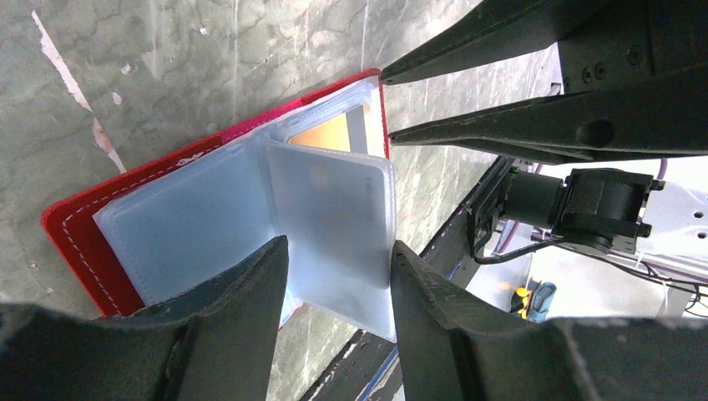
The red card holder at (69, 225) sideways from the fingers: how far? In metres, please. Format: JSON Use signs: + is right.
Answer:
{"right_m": -0.073}
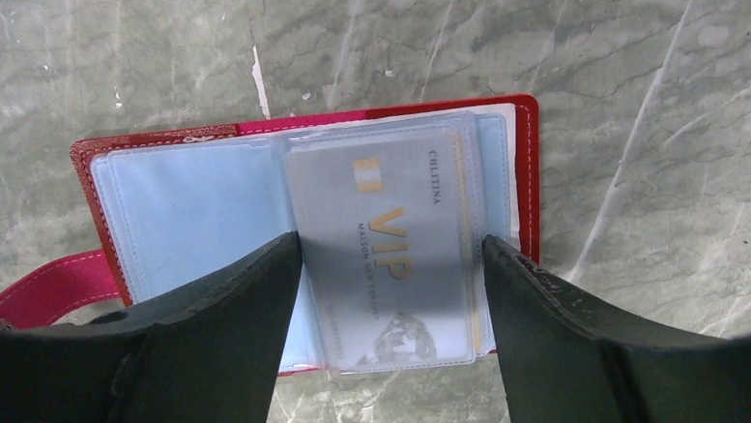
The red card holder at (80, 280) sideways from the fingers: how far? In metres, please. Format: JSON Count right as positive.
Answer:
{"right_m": -0.116}
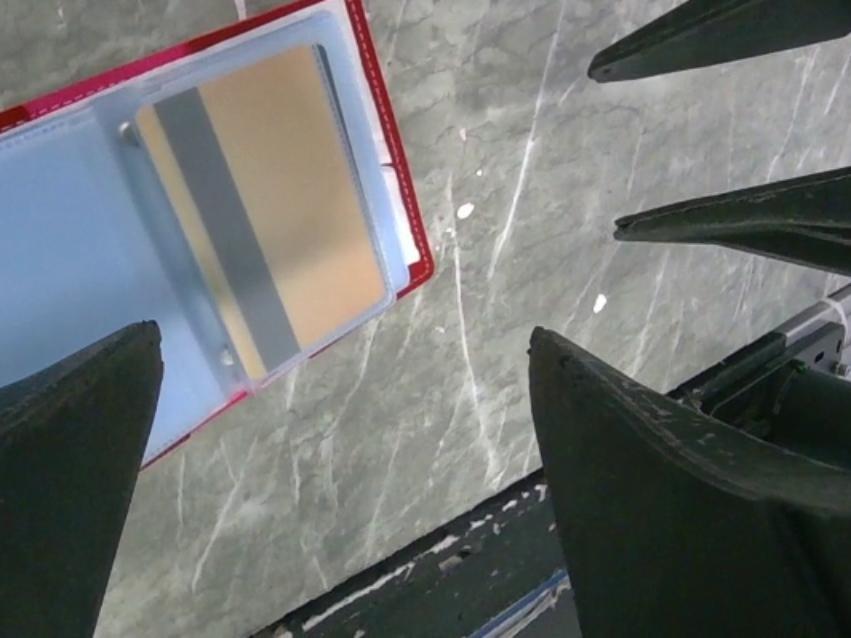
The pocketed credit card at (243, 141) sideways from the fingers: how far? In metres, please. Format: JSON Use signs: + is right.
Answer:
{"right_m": -0.029}
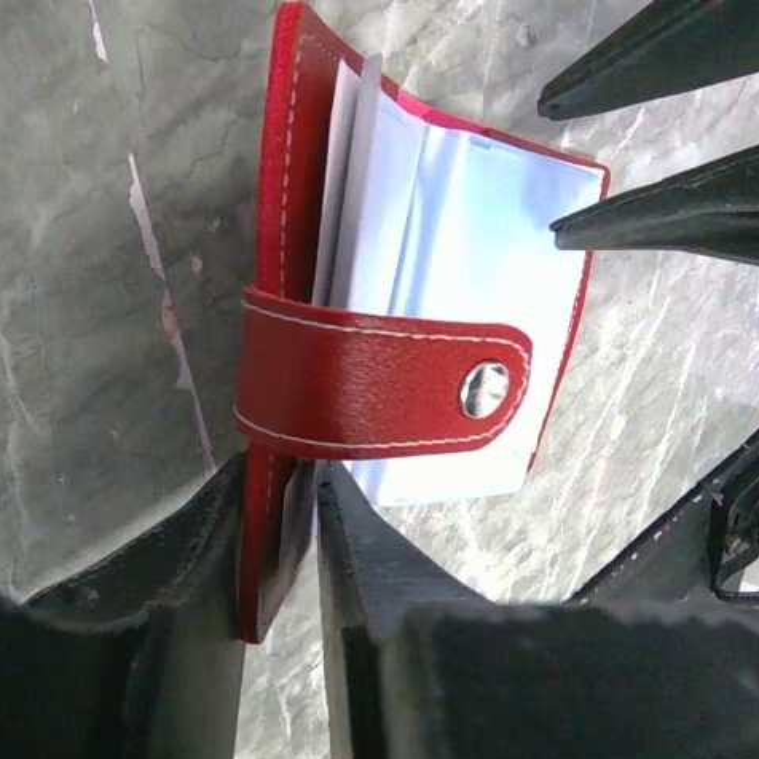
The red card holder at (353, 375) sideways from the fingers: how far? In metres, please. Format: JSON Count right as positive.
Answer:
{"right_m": 0.012}
